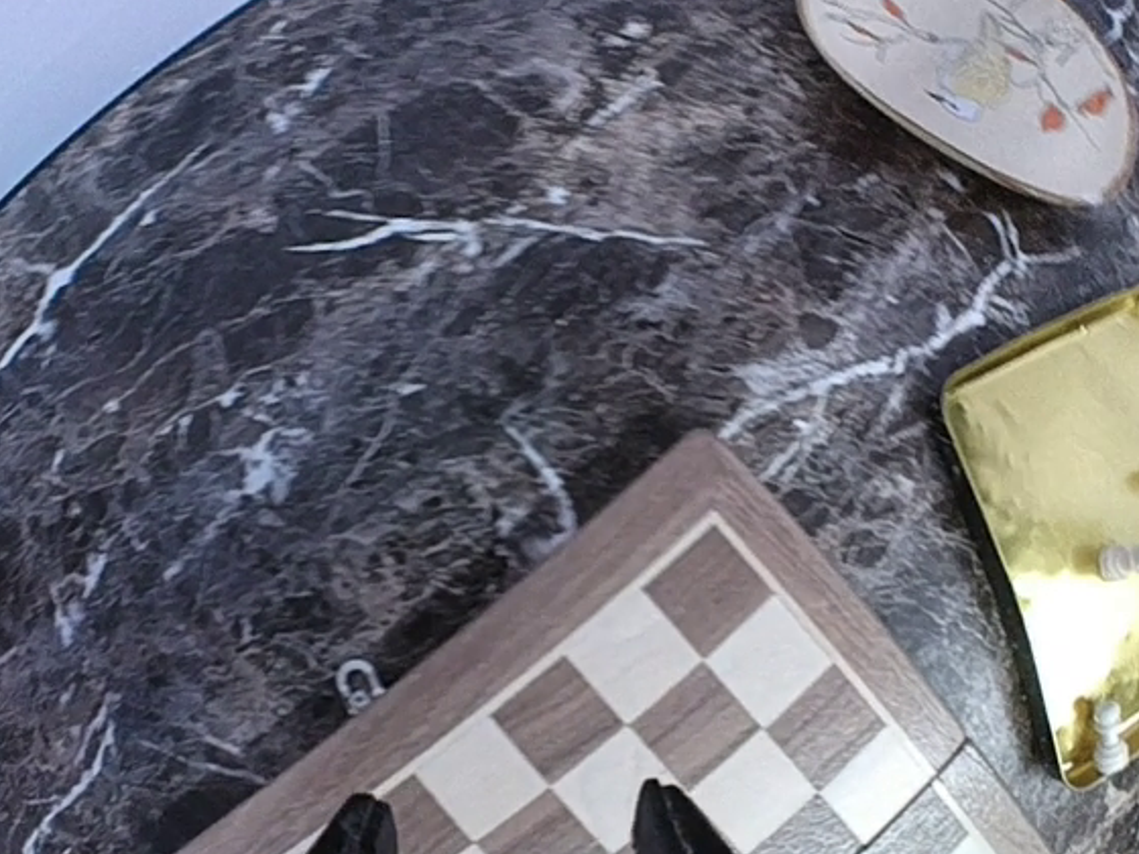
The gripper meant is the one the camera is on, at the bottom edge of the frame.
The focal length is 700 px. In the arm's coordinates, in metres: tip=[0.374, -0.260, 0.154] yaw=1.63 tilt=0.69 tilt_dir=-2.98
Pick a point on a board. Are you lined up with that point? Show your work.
Board: pixel (686, 647)
Spot straight below the gripper: (546, 724)
Gap right in the picture ≈ 0.043 m
Gap up in the picture ≈ 0.022 m
Picture right, in the arm's axes = (cos(yaw), sin(yaw)) = (cos(1.63), sin(1.63)) = (-0.059, 0.998)
Picture up, in the arm's axes = (-sin(yaw), cos(yaw)) = (-0.998, -0.059)
Move = gap right * picture right + gap up * picture up = 0.043 * (-0.059, 0.998) + 0.022 * (-0.998, -0.059) = (-0.024, 0.042) m
Goal = tip + move = (0.374, -0.260) + (-0.024, 0.042) = (0.350, -0.218) m
Length of the move = sqrt((-0.024)^2 + 0.042^2) = 0.048 m
Lined up (within 0.02 m)? 0.048 >= 0.02, so no
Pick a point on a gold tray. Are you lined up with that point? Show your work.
Gold tray: pixel (1056, 419)
Spot straight below the gripper: (546, 724)
Gap right in the picture ≈ 0.216 m
Gap up in the picture ≈ 0.095 m
Picture right, in the arm's axes = (cos(yaw), sin(yaw)) = (cos(1.63), sin(1.63)) = (-0.059, 0.998)
Picture up, in the arm's axes = (-sin(yaw), cos(yaw)) = (-0.998, -0.059)
Move = gap right * picture right + gap up * picture up = 0.216 * (-0.059, 0.998) + 0.095 * (-0.998, -0.059) = (-0.108, 0.210) m
Goal = tip + move = (0.374, -0.260) + (-0.108, 0.210) = (0.266, -0.050) m
Length of the move = sqrt((-0.108)^2 + 0.210^2) = 0.236 m
Lined up (within 0.02 m)? 0.236 >= 0.02, so no
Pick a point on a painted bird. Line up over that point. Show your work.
Painted bird: pixel (975, 74)
Spot straight below the gripper: (546, 724)
Gap right in the picture ≈ 0.227 m
Gap up in the picture ≈ 0.272 m
Picture right, in the arm's axes = (cos(yaw), sin(yaw)) = (cos(1.63), sin(1.63)) = (-0.059, 0.998)
Picture up, in the arm's axes = (-sin(yaw), cos(yaw)) = (-0.998, -0.059)
Move = gap right * picture right + gap up * picture up = 0.227 * (-0.059, 0.998) + 0.272 * (-0.998, -0.059) = (-0.285, 0.210) m
Goal = tip + move = (0.374, -0.260) + (-0.285, 0.210) = (0.089, -0.050) m
Length of the move = sqrt((-0.285)^2 + 0.210^2) = 0.354 m
Already lined up (within 0.02 m)? 0.354 >= 0.02, so no
